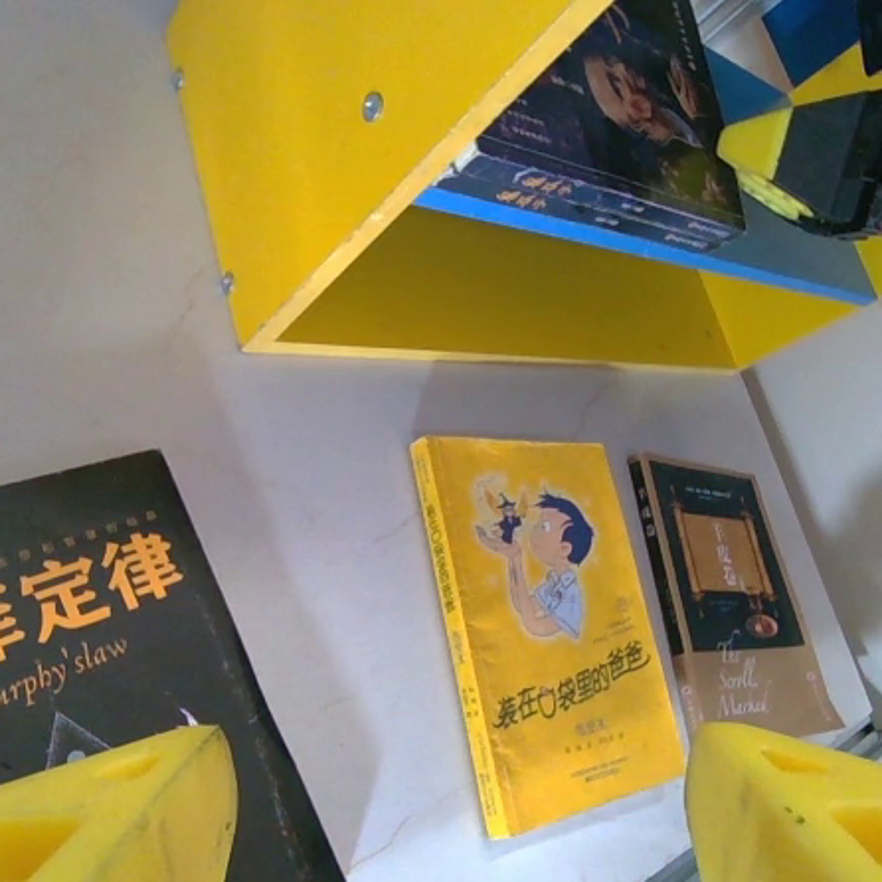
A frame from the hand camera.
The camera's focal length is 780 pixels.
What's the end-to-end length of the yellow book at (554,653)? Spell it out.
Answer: Twenty-one centimetres
